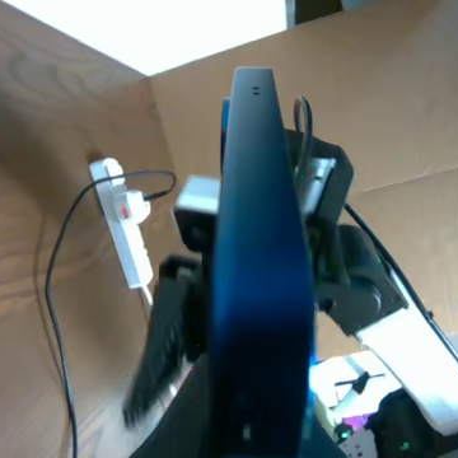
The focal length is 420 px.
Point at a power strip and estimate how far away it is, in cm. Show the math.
Pixel: (126, 229)
Edges: (109, 158), (151, 280)
Size in pixels = sqrt((151 - 109)^2 + (280 - 158)^2) = 129 px
Physical size: about 20.3 cm
Distance from the camera = focal length * physical size / size in pixels = 420 * 20.3 / 129 = 66.1 cm
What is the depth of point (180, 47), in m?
0.877
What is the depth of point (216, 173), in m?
1.029
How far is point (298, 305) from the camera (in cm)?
6.2
